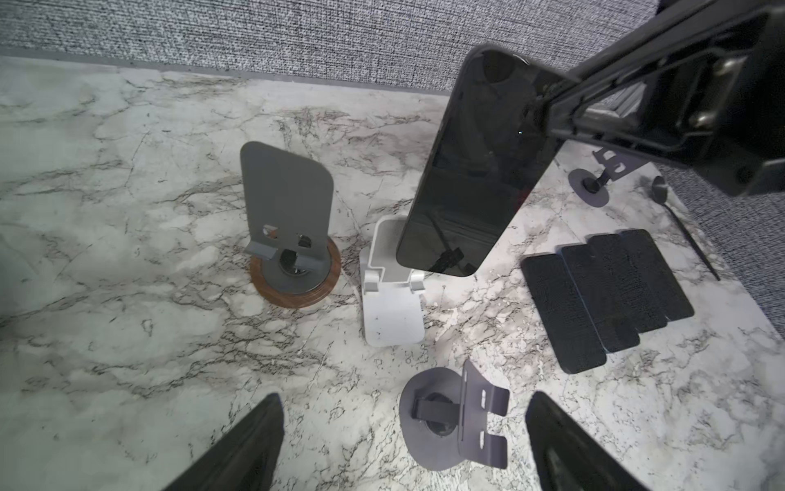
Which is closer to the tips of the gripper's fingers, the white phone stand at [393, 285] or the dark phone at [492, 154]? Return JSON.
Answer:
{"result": "dark phone"}
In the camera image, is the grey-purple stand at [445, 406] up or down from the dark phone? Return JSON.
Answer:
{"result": "down"}
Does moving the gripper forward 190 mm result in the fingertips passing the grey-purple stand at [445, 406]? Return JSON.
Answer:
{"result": true}
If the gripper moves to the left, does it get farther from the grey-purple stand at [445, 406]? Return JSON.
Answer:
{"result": true}
